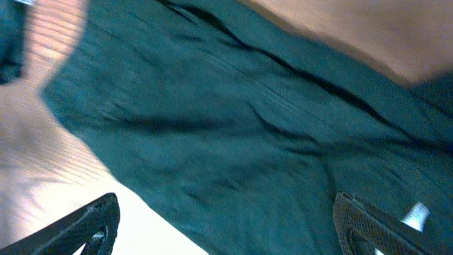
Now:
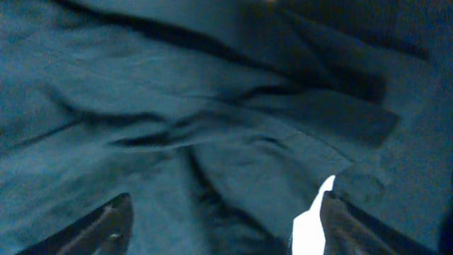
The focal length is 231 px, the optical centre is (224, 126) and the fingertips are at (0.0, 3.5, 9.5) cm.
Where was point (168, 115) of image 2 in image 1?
[324, 141]
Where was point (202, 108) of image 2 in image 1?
[346, 140]
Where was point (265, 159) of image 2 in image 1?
[386, 186]
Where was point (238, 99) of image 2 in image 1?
[376, 143]
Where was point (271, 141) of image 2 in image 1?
[394, 174]
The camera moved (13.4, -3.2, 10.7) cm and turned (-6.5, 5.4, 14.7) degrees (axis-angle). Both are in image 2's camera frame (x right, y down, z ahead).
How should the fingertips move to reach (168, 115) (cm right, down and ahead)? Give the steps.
Match in image 1: (324, 141)
Lens distortion: small
Corrected for the turn = (324, 141) rotated by (6.5, -5.4, -14.7) degrees = (297, 93)
Disparity in x = 297 - 168 = 129 px
Pixels from centre = 297 - 224 = 73 px
Depth = (focal length * move right - pixels from centre * move ahead) / disparity = (231 * 13.4 - 73 * 10.7) / 129 = (3095.4 - 781.1) / 129 = 2314.3 / 129 = 17.9 cm
Right of the camera = (x - centre x) * depth / focal length = (168 - 224) * 17.9 / 231 = -4.3 cm
Down from the camera = (y - centre y) * depth / focal length = (115 - 126) * 17.9 / 231 = -0.9 cm
From the fingertips = (right, down, depth) - fingertips = (-4.3, -0.9, 17.9) - (0.0, 3.5, 9.5) = (-4.3, -4.4, 8.4) cm
Between the fingers? no
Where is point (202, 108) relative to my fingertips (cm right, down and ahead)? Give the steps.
Match in image 1: (346, 140)
Lens distortion: small
Corrected for the turn = (346, 140) rotated by (6.5, -5.4, -14.7) degrees = (317, 86)
Disparity in x = 317 - 202 = 115 px
Pixels from centre = 317 - 224 = 93 px
Depth = (focal length * move right - pixels from centre * move ahead) / disparity = (231 * 13.4 - 93 * 10.7) / 115 = (3095.4 - 995.1) / 115 = 2100.3 / 115 = 18.3 cm
Right of the camera = (x - centre x) * depth / focal length = (202 - 224) * 18.3 / 231 = -1.7 cm
Down from the camera = (y - centre y) * depth / focal length = (108 - 126) * 18.3 / 231 = -1.4 cm
From the fingertips = (right, down, depth) - fingertips = (-1.7, -1.4, 18.3) - (0.0, 3.5, 9.5) = (-1.7, -4.9, 8.8) cm
Between the fingers? no
